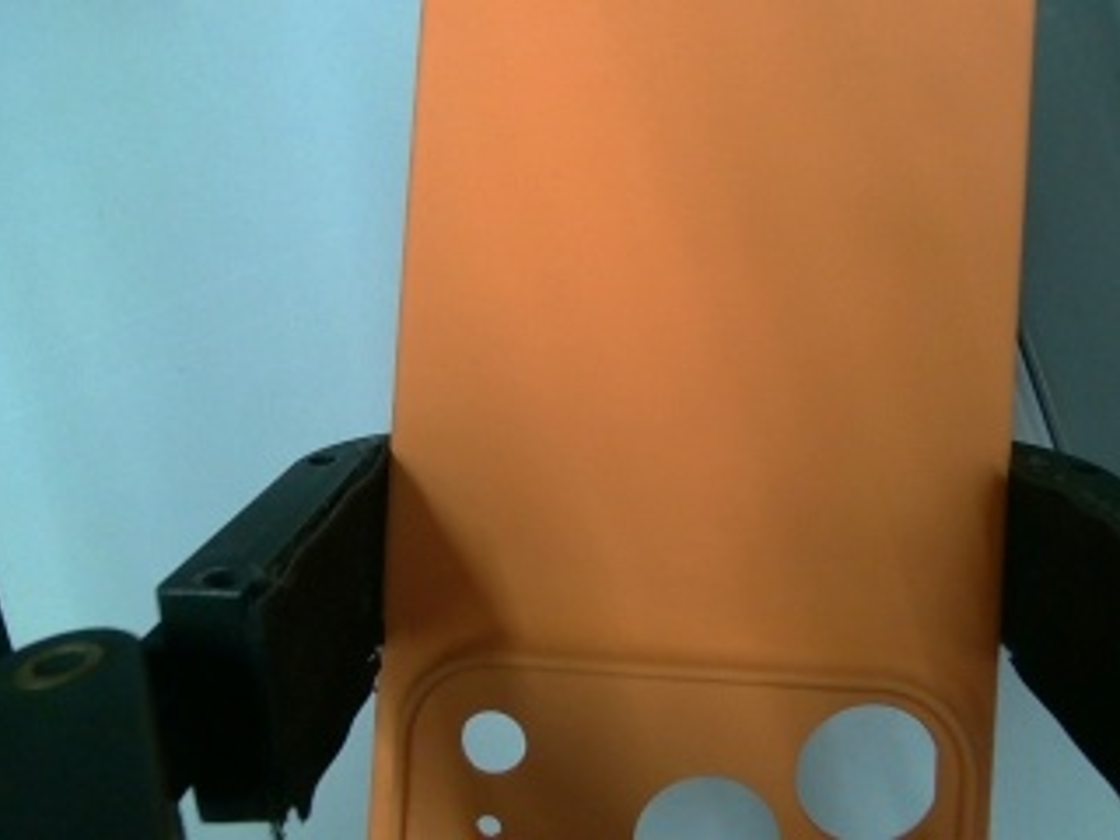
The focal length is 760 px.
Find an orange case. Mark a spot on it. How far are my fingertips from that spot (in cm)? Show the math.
Where the fingertips would meet: pixel (670, 478), depth ≈ 11.2 cm
Orange case: pixel (701, 442), depth ≈ 7.8 cm
Ahead = object depth - fingertip depth = 7.8 - 11.2 = -3.4 cm
Right of the fingertips ≈ 0.0 cm
Down from the fingertips ≈ -0.6 cm
Distance = √(ahead² + right² + down²) = √((-3.4)² + 0.0² + (-0.6)²) = 3.5 cm
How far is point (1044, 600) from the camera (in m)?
0.08
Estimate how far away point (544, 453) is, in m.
0.08
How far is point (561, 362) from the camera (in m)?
0.08
